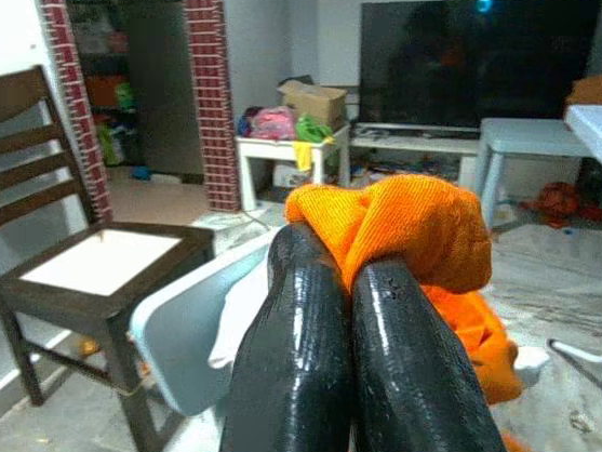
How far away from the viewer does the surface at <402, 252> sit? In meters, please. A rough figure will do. 0.08 meters
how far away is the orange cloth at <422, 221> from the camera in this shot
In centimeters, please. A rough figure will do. 8 centimeters
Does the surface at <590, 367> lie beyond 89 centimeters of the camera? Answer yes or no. Yes
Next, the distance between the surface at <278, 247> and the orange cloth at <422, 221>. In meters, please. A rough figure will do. 0.03 meters
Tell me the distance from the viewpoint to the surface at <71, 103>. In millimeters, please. 1277 millimeters
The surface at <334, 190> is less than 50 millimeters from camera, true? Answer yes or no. No
